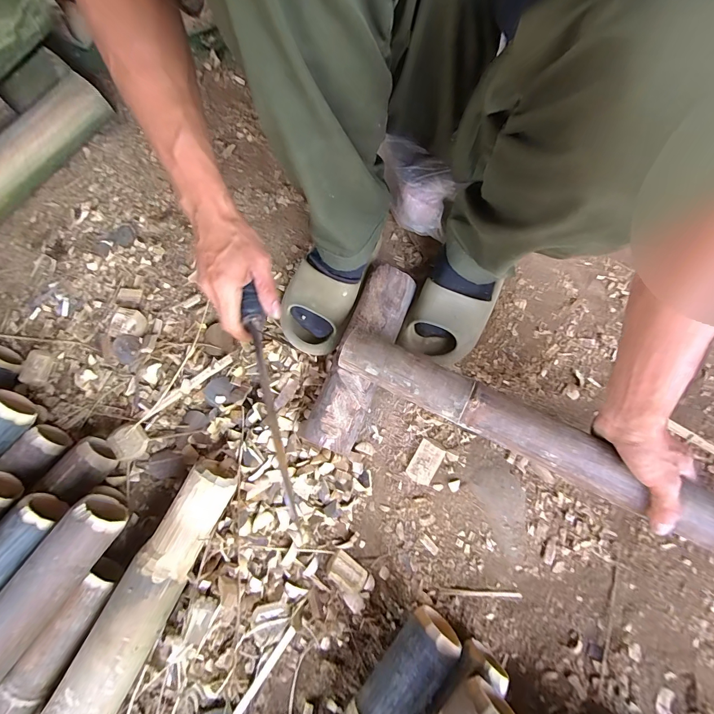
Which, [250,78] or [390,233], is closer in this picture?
[250,78]

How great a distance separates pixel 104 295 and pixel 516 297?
0.660 m

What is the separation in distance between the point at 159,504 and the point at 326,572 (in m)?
0.248

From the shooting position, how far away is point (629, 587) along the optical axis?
44.0 cm

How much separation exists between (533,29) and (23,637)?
0.661 meters

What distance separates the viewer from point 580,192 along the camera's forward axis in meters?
0.176

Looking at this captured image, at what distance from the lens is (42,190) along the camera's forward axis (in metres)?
0.620

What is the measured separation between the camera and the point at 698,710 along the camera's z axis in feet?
1.307

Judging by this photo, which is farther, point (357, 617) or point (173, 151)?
point (357, 617)

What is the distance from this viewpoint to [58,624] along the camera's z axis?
39.6 centimetres

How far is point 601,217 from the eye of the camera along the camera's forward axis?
17.6 centimetres

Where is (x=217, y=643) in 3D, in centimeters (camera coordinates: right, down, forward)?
(-16.9, 34.7, 42.1)

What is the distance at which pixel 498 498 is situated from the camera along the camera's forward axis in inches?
17.90

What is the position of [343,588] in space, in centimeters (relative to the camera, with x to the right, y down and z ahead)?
(-1.8, 29.8, 44.7)

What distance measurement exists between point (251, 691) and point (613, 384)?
0.540 m

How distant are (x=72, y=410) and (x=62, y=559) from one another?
23.0 centimetres

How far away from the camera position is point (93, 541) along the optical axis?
379mm

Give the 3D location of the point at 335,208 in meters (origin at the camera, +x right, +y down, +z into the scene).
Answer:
(-0.023, -0.157, 0.367)

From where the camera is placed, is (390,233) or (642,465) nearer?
(642,465)

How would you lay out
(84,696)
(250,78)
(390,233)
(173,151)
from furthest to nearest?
(390,233) > (84,696) > (173,151) > (250,78)

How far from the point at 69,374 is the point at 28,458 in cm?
13.2

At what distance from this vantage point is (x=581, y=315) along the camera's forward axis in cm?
53.7

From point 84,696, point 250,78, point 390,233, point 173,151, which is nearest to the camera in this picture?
point 250,78
